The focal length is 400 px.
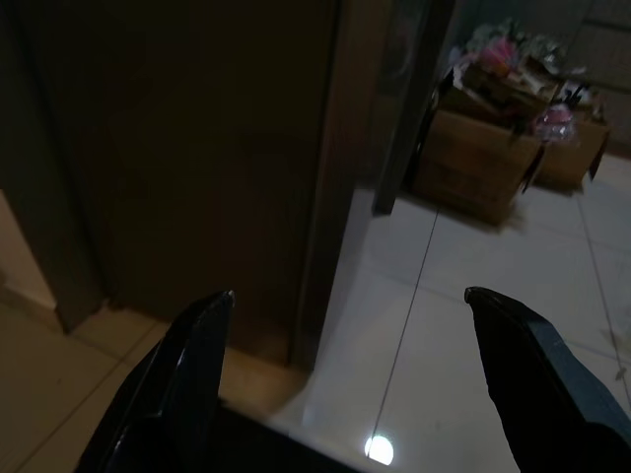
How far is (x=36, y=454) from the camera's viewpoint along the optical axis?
734 millimetres

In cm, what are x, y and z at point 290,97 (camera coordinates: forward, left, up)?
(50.3, 3.1, 16.8)

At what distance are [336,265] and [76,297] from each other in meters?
0.63

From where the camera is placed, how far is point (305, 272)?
69.2 cm

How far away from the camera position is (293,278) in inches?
28.13

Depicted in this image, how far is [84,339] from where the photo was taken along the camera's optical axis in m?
0.92

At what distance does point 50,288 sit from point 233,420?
464 mm

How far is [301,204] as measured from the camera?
603mm

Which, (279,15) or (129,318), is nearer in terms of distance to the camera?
(279,15)

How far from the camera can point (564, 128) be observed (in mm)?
1268

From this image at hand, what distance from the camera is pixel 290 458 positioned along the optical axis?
0.77m

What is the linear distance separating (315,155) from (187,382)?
484 millimetres

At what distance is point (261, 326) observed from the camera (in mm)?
833

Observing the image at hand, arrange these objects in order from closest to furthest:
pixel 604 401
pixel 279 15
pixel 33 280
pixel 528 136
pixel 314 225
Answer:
pixel 604 401 → pixel 279 15 → pixel 314 225 → pixel 33 280 → pixel 528 136

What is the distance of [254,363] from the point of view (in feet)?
3.00

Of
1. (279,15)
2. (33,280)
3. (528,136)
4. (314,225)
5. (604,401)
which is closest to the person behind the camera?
(604,401)

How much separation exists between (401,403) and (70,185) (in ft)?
2.68

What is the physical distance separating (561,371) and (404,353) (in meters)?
0.97

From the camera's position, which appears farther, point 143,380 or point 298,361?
point 298,361

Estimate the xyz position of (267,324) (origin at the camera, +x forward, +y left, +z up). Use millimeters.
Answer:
(822, 97, -190)

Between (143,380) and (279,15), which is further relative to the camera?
(279,15)

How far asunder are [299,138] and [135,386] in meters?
0.49

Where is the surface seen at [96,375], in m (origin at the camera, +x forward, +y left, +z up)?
(0.850, 0.462, -0.305)
